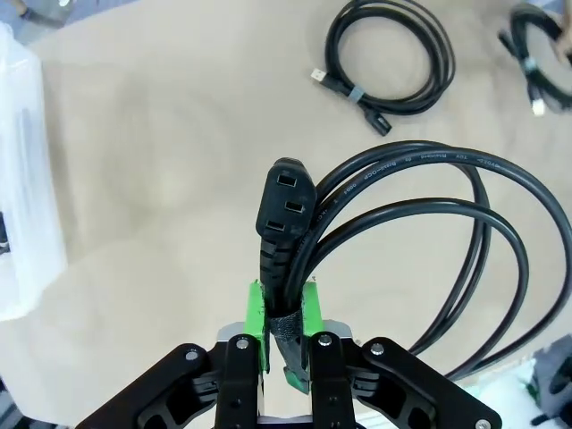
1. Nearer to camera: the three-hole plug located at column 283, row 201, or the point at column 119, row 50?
The three-hole plug located at column 283, row 201.
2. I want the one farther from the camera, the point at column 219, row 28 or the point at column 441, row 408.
The point at column 219, row 28.
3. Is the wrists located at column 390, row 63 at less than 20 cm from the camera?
No.
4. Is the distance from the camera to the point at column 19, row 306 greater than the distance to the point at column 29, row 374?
No.
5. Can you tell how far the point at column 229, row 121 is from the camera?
33.5 cm.
